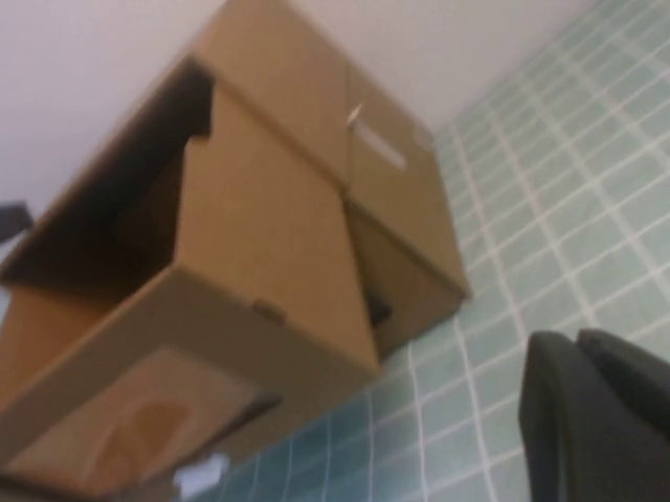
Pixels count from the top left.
In terms of distance to the camera, between pixel (312, 406) and pixel (551, 271) the larger belongs to pixel (551, 271).
A straight line from pixel (665, 349) to pixel (237, 453) would be 25 cm long.
From the lens, pixel (251, 336) is about 30 cm away.
From the look of it, pixel (123, 315) is 29 cm from the camera.
From the viewpoint of this photo, pixel (237, 453) is 39 cm away.
From the viewpoint of this photo, pixel (313, 301) is 32 cm away.
